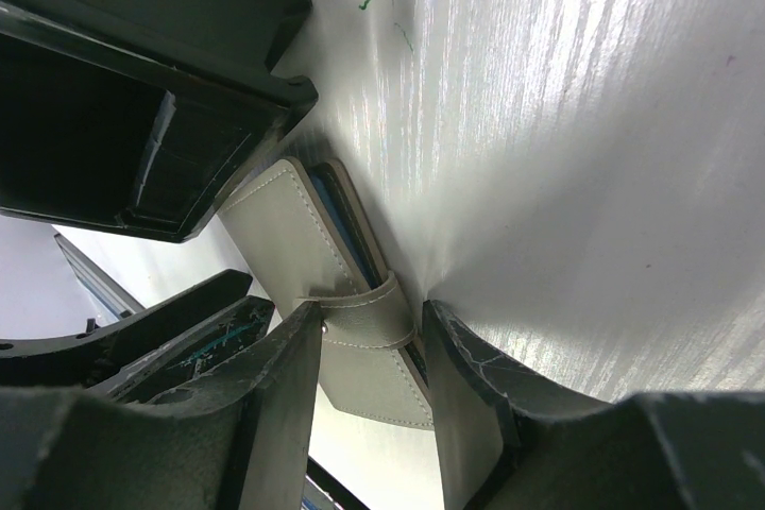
1. How far to the left or right of where the gripper is pointing is the wallet at (292, 217)?
a) left 0.03 meters
b) right 0.03 meters
a
2. How far from the camera would you say the wallet at (292, 217) is?
a) 0.03 meters
b) 0.01 meters
c) 0.07 meters
d) 0.15 meters
d
